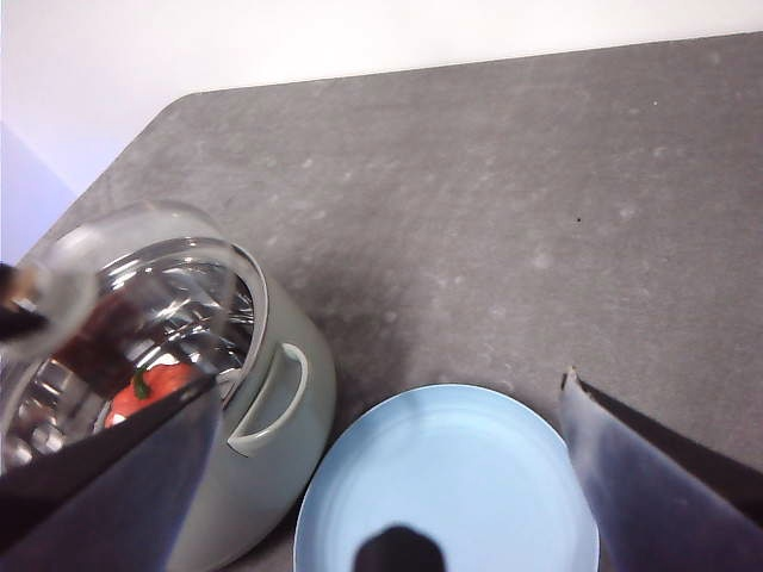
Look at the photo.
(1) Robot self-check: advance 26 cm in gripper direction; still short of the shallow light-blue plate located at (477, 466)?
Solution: No.
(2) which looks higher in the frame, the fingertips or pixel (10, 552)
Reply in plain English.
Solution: In the frame, the fingertips appear higher than pixel (10, 552).
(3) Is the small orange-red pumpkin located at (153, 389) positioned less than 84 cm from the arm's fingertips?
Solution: Yes.
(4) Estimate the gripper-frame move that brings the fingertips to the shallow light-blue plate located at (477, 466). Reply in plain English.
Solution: In the tool frame, the offset from the fingertips to the shallow light-blue plate located at (477, 466) is 2.5 in right, 7.5 in down and 7.8 in forward.
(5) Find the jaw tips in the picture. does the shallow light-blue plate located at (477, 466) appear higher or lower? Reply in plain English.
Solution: In the picture, the shallow light-blue plate located at (477, 466) appears lower than the jaw tips.
